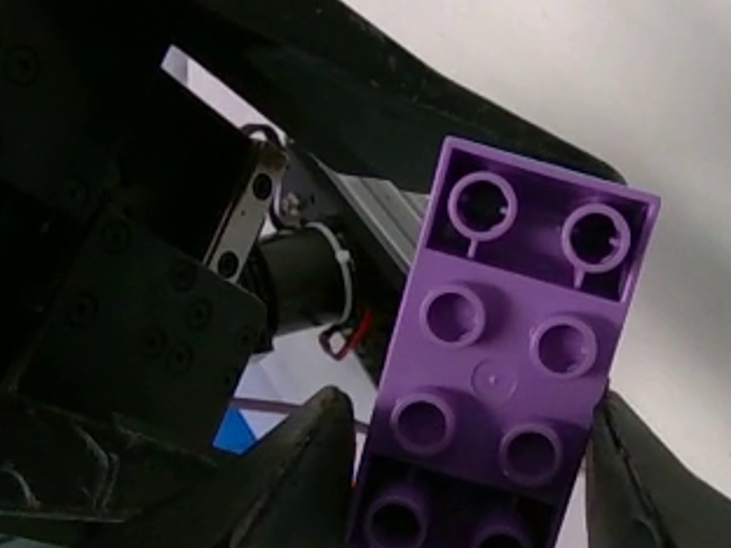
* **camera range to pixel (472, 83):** 43.7 centimeters
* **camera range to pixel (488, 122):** 16.4 centimeters
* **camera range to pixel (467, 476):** 13.2 centimeters
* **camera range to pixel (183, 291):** 19.7 centimeters
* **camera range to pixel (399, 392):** 13.2 centimeters
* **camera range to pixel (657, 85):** 32.7 centimeters
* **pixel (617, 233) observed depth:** 12.6 centimeters
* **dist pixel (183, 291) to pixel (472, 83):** 27.3 centimeters
